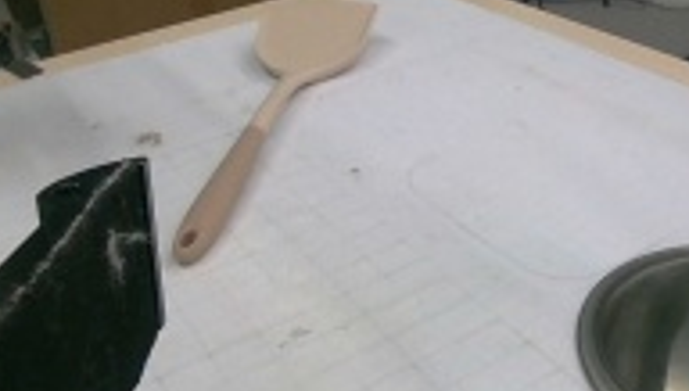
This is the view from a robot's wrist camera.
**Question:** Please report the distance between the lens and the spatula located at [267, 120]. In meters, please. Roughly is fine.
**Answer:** 0.54 m

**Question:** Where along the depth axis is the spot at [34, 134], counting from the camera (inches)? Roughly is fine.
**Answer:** 23 in

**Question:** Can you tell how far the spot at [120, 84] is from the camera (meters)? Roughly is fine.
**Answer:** 0.64 m

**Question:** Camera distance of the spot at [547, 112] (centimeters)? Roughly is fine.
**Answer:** 52 cm

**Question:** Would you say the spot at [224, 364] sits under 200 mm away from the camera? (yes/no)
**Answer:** No

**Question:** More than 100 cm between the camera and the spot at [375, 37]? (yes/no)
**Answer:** No

